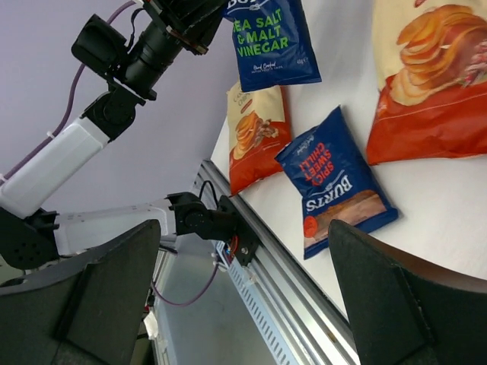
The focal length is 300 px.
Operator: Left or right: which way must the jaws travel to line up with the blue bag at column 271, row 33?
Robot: right
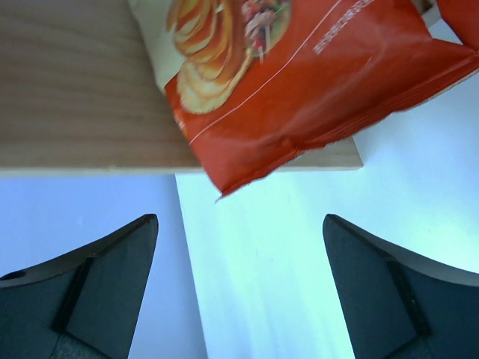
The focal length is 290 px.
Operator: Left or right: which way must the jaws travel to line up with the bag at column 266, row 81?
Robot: right
